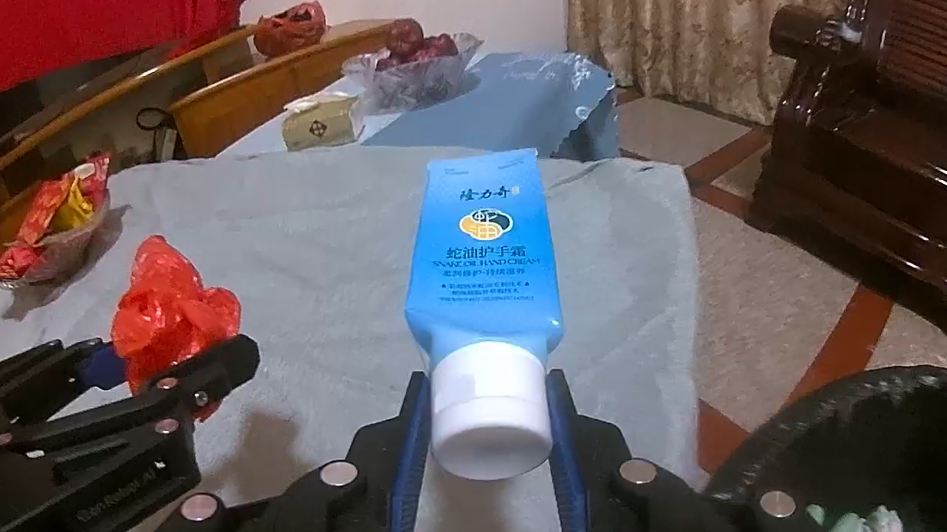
narrower than 8 centimeters, the bright blue hand cream tube near (483,313)?
A. No
B. Yes
Answer: B. Yes
Can you tell how far the red plastic bag near (168,316) is from the camera?
A. 14.0 centimeters
B. 27.6 centimeters
Answer: A. 14.0 centimeters
I'd like the distance from the camera to the bright blue hand cream tube near (483,313).
A. 6.5 centimeters
B. 1.6 centimeters
C. 13.3 centimeters
D. 3.2 centimeters
Answer: C. 13.3 centimeters
